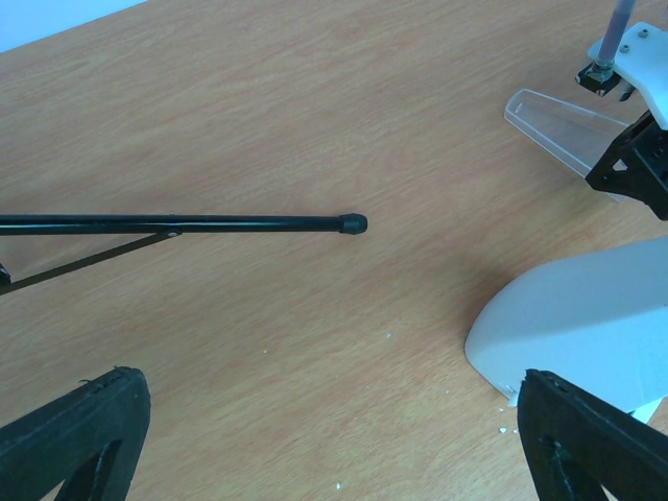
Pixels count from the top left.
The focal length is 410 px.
how much left or right till im lined up with the stand at (x=165, y=227)
A. right: 119 mm B. left: 119 mm
Answer:
B
Along the approach axis only, how far from the fingertips to the stand at (x=165, y=227)?
A. 190 mm B. 89 mm
Answer:
A
